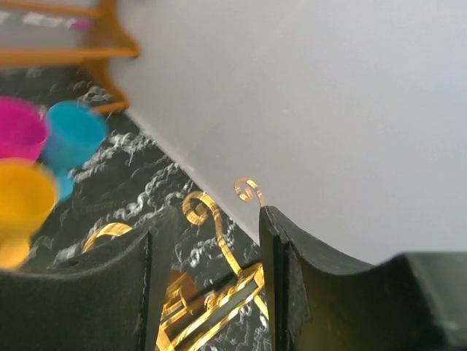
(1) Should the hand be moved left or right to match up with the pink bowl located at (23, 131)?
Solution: left
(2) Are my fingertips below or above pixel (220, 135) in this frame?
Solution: below
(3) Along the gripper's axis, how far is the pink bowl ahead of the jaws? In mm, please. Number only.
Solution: 243
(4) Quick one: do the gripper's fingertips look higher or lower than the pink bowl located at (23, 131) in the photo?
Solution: lower
